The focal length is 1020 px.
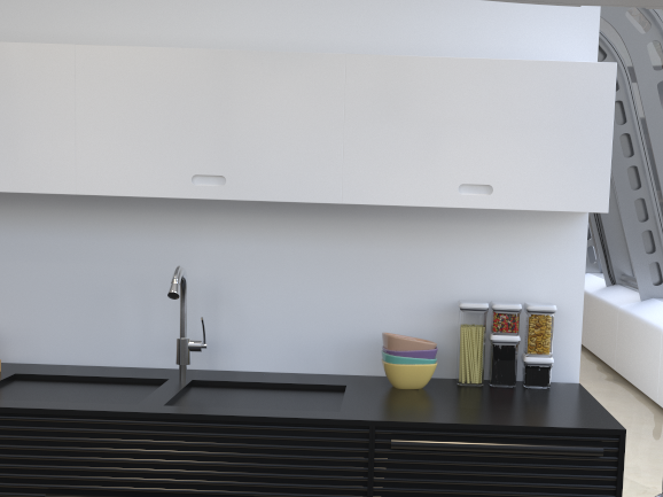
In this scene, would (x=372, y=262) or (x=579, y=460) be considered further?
(x=372, y=262)

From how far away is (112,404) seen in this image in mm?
3284

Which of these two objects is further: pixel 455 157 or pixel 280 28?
pixel 280 28

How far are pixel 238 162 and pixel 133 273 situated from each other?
0.71 metres

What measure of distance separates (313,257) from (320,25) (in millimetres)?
872

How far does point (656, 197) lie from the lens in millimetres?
8978

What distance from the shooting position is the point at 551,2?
2.04m

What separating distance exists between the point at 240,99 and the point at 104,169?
1.76 ft

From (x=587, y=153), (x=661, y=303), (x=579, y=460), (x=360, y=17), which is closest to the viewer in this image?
(x=579, y=460)

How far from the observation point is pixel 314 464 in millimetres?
3168

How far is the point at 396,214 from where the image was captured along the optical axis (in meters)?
3.92

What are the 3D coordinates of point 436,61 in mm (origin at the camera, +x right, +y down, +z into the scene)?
(363, -642, 3541)

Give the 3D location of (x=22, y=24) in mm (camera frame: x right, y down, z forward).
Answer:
(-1162, -839, 3972)

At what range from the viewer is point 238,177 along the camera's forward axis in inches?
142

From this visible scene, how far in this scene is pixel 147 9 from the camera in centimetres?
394

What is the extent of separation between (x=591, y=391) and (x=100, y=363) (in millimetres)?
5360

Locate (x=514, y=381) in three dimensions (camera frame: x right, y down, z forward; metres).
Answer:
(0.69, 0.50, 3.76)

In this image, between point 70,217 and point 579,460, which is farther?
point 70,217

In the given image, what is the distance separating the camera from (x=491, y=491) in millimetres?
3133

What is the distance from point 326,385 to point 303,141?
0.89 m

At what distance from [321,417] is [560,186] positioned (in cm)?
117

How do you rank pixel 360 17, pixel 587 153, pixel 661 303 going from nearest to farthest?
pixel 587 153, pixel 360 17, pixel 661 303

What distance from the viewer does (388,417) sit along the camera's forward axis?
3191 millimetres
